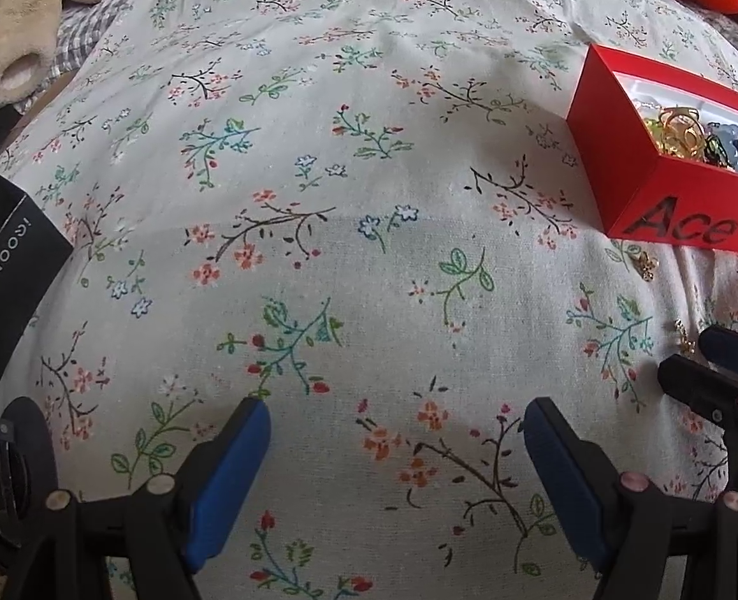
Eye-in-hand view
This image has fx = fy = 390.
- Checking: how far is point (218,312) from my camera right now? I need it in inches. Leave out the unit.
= 5.5
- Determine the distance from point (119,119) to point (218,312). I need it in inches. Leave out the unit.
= 7.2
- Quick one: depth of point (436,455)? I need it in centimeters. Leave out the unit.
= 11.7
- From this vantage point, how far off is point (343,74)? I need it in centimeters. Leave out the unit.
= 21.2
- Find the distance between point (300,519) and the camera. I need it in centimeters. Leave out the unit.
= 10.4
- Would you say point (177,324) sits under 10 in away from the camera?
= yes
